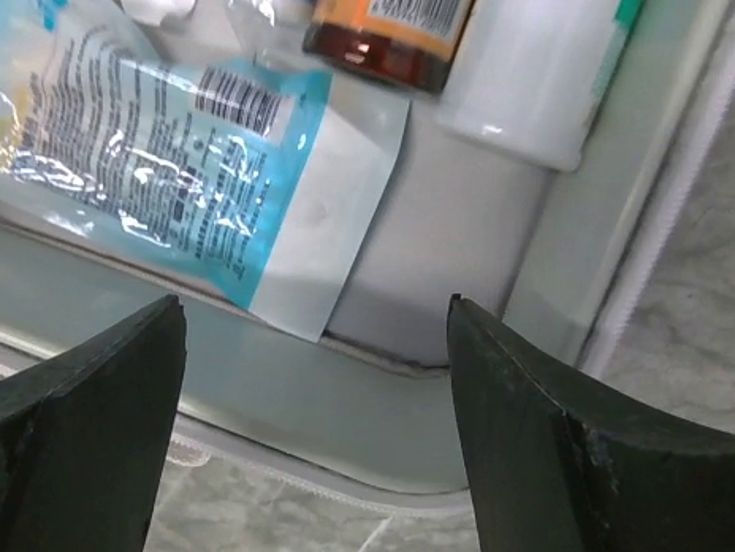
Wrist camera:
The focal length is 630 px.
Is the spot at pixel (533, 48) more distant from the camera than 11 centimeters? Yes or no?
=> Yes.
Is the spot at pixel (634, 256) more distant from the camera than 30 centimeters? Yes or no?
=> No.
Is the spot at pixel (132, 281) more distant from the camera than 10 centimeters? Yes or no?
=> Yes.
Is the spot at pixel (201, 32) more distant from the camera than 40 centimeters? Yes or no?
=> No.
